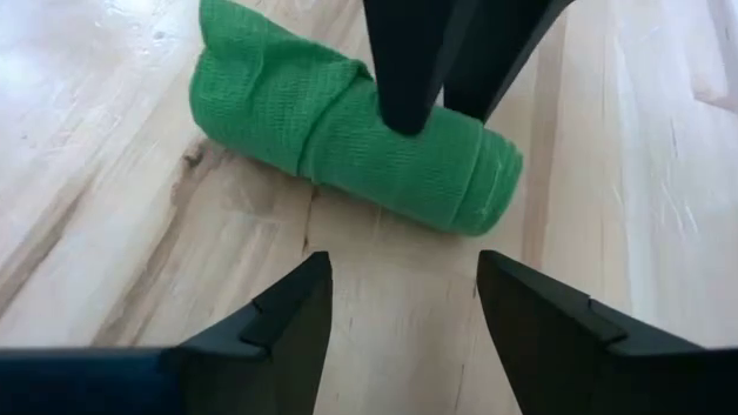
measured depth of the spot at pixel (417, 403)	4.4 in
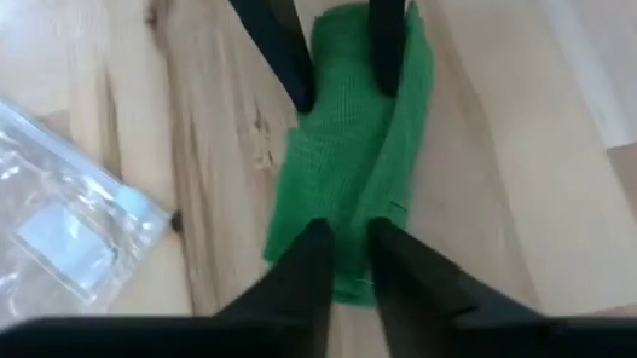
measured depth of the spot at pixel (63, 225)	6.7 in
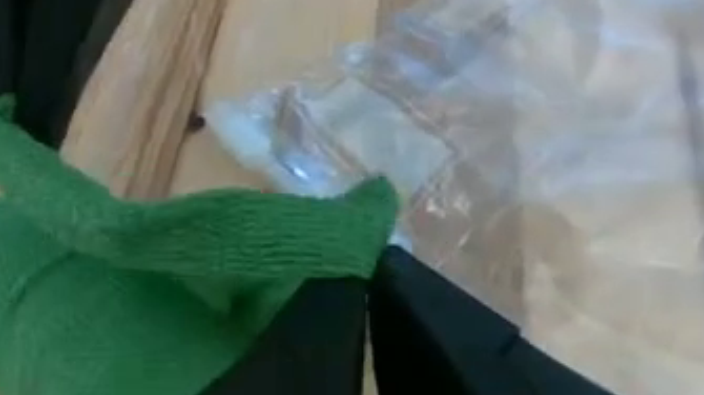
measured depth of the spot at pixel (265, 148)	7.7 in
